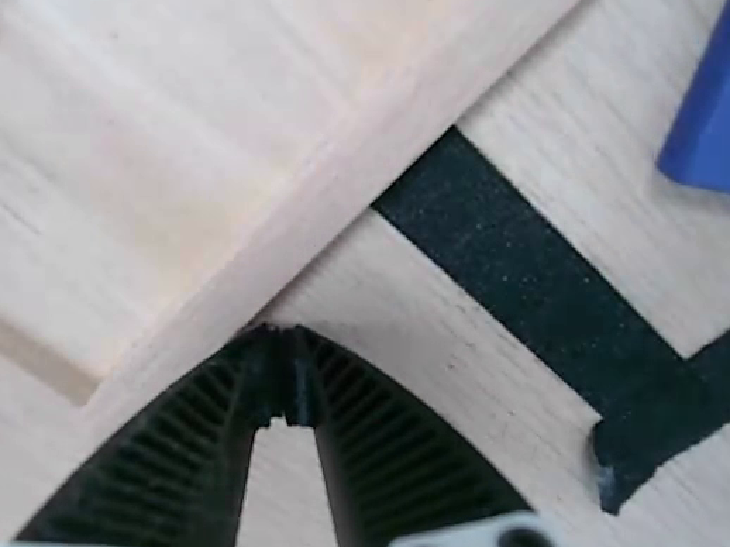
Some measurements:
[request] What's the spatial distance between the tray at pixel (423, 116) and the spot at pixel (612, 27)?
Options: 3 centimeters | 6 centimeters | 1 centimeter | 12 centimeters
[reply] 3 centimeters
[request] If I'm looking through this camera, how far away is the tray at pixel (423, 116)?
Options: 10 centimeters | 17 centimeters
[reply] 10 centimeters
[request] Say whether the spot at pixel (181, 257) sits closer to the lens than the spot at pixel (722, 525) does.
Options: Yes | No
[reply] Yes
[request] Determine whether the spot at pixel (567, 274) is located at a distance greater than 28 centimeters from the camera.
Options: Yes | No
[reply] No
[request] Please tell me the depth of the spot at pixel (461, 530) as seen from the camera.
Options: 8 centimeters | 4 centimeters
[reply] 8 centimeters
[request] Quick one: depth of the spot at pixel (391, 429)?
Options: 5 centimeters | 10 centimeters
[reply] 10 centimeters
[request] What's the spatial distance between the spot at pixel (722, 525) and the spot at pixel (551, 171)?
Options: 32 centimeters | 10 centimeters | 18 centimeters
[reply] 10 centimeters
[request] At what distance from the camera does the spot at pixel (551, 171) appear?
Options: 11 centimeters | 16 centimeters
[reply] 11 centimeters
